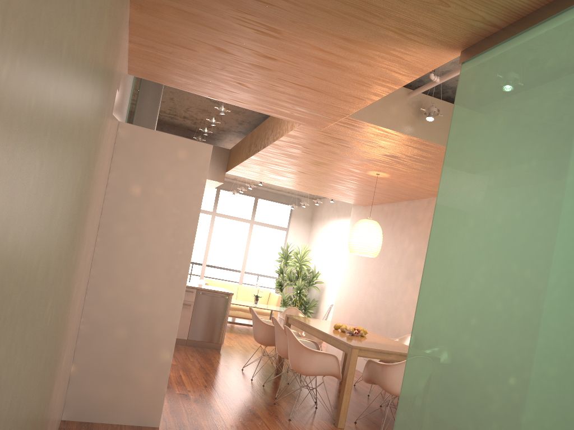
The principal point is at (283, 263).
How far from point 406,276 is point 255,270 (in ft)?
20.6

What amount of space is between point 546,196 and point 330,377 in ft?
18.6

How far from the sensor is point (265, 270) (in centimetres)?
1309

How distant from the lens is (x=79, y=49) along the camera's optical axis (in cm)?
124

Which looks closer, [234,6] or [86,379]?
[234,6]

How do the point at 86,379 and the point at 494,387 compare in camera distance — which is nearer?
the point at 494,387

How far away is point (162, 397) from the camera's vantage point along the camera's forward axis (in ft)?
12.8

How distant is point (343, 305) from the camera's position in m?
9.02

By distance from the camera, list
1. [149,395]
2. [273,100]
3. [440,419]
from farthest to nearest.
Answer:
[149,395]
[273,100]
[440,419]

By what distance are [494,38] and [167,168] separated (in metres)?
2.47

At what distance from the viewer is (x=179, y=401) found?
4678 millimetres

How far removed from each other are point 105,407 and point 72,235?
2287 mm

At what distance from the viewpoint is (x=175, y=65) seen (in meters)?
3.30

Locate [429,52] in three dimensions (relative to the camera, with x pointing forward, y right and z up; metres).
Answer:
(2.48, 0.73, 1.05)

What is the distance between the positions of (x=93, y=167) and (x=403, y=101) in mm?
3025

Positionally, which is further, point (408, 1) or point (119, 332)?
point (119, 332)

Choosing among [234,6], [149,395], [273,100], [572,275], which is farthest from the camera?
[149,395]

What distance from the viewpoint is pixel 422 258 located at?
274 inches

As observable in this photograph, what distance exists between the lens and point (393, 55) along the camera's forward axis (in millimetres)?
2572

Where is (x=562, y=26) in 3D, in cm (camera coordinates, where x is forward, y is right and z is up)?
(183, 103, 87)

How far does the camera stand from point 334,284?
11296mm

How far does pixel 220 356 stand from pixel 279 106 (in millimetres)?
4312

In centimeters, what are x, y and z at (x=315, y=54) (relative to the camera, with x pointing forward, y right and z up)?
(274, 18, 115)
